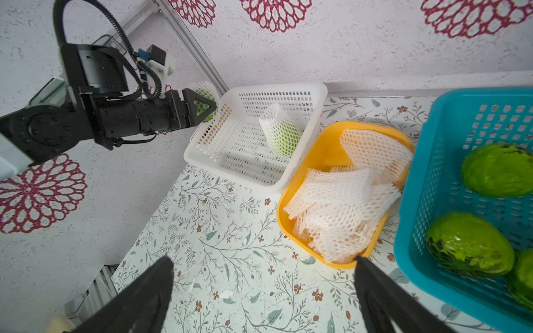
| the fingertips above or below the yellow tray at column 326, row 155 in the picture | Below |
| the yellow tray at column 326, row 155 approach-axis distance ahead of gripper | 31.9 cm |
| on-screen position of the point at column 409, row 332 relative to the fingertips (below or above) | Below |
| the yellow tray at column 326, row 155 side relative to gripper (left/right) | Right |
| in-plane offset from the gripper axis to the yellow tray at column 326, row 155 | Right 13.6 cm and down 8.4 cm |
